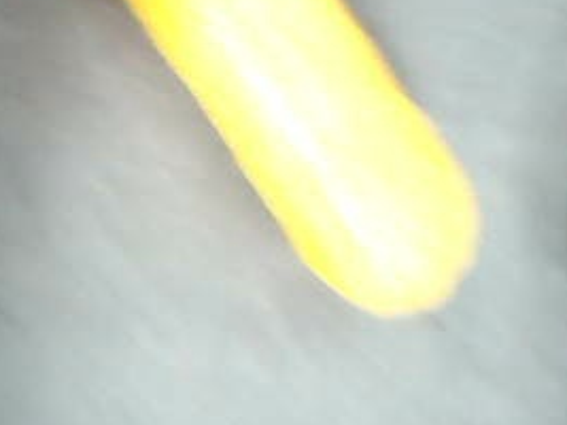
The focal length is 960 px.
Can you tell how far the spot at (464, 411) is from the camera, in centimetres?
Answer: It's roughly 28.6cm from the lens.
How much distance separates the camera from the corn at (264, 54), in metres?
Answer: Roughly 0.208m from the viewpoint.
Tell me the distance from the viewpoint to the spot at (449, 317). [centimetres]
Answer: 28.0cm or so.
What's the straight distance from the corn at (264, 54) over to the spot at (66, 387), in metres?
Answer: 0.096m
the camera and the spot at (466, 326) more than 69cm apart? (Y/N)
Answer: N.
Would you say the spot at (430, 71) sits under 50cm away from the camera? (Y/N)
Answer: Y.
